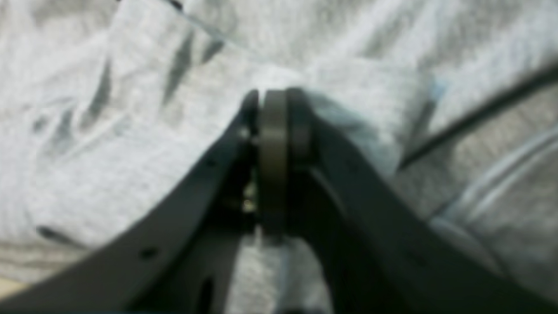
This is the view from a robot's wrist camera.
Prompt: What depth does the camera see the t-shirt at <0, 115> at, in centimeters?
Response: It's about 18.6 centimeters away.

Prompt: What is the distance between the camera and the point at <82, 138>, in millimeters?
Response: Around 163 millimeters.

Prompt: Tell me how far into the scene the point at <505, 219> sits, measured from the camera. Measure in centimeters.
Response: Looks like 10.7 centimeters.

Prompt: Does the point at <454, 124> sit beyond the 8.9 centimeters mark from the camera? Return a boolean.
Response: true

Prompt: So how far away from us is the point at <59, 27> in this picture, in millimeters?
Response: The camera is 175 millimeters from the point at <59, 27>.

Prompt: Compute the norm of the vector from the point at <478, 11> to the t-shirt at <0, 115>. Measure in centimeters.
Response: I get 23.0 centimeters.

